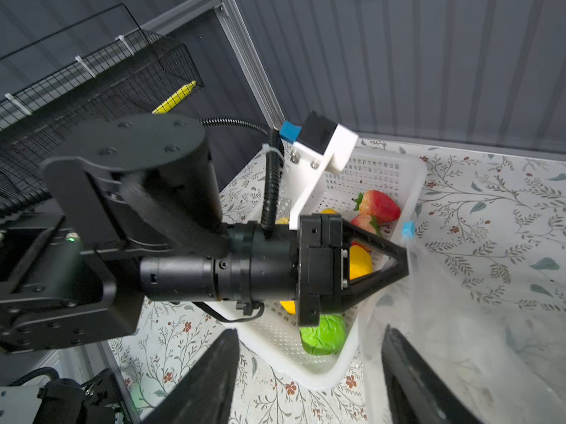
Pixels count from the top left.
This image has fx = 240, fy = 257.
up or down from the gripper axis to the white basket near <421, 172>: down
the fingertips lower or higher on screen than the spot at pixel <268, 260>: lower
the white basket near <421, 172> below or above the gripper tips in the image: above
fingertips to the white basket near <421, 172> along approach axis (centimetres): 29.1
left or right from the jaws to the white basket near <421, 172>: right
